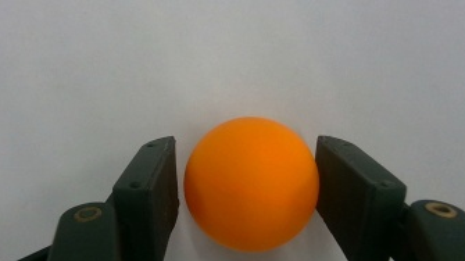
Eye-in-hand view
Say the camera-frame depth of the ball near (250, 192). 3.1 in
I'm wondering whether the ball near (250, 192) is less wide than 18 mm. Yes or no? No
